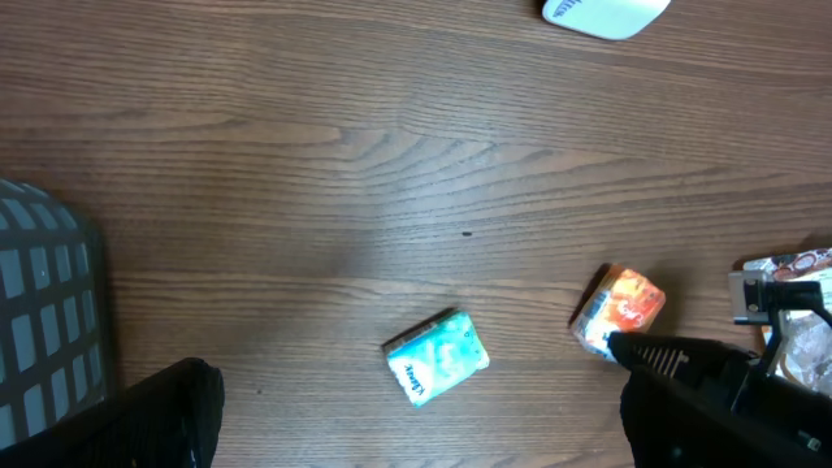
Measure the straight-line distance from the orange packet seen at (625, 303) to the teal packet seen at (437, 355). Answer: Approximately 0.172 meters.
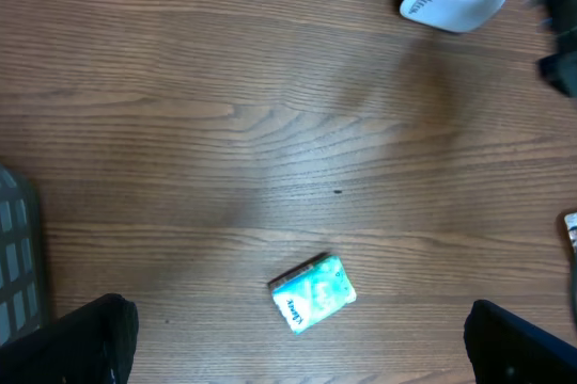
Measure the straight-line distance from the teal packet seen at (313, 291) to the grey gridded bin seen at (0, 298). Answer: Approximately 0.243 meters.
